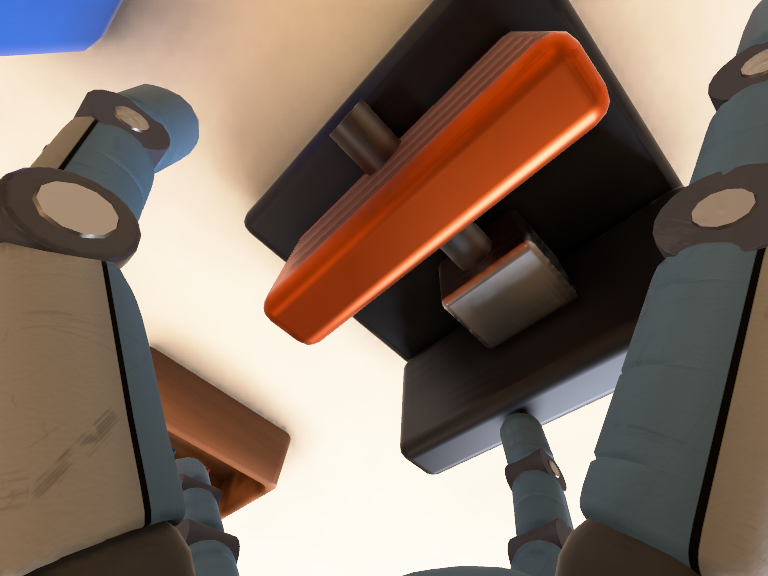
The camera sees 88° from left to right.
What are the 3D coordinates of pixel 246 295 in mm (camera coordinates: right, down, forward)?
(-96, 5, 277)

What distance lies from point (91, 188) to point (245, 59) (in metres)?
0.167

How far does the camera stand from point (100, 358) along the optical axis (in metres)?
0.048

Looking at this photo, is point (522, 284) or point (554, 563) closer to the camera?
point (554, 563)

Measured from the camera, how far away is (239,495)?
1.129 feet

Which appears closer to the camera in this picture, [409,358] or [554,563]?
[554,563]

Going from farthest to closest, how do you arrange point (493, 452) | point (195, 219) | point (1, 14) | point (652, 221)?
point (493, 452), point (195, 219), point (652, 221), point (1, 14)

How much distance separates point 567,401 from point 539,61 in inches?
5.19

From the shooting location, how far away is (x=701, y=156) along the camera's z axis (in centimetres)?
6.6

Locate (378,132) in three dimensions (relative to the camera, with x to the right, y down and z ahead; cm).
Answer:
(-0.2, -6.2, 15.6)

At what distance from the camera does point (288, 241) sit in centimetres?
21.7

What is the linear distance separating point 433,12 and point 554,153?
0.283ft

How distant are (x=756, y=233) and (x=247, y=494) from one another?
0.374 m

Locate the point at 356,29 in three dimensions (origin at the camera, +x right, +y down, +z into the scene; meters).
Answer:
(-0.013, -0.122, 0.186)

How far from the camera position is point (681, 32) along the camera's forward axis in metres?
0.177

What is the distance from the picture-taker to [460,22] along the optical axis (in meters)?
0.157

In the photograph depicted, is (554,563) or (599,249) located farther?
(599,249)

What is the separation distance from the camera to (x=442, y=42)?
16.1 centimetres

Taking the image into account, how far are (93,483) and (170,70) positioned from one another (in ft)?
0.731

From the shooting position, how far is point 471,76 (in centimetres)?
14.3

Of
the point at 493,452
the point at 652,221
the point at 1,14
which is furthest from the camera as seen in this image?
the point at 493,452

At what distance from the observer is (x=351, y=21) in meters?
0.184

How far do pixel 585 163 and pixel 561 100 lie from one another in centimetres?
8.8
